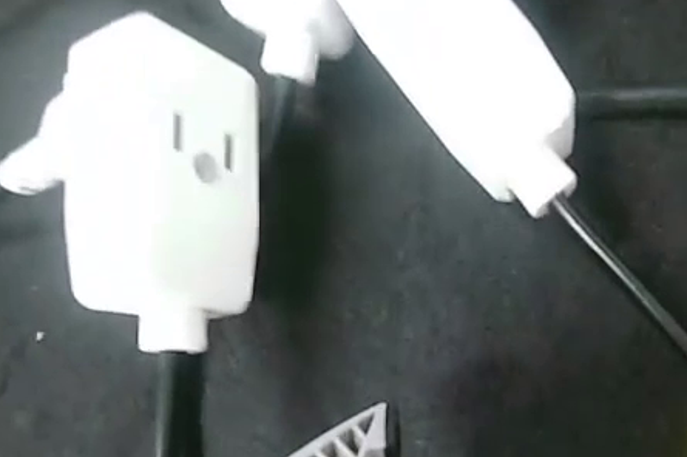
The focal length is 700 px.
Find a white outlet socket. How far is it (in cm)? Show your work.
Location: (159, 187)
Edges: (81, 302), (231, 61)
Apparent size = √((231 - 81)² + (302 - 61)²) = 284 px
Actual size ≈ 5.2 cm
Depth = focal length · actual size / apparent size = 700 · 5.2 / 284 = 12.8 cm
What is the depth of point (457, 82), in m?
0.12
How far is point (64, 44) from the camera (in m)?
0.17
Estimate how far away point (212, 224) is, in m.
0.12
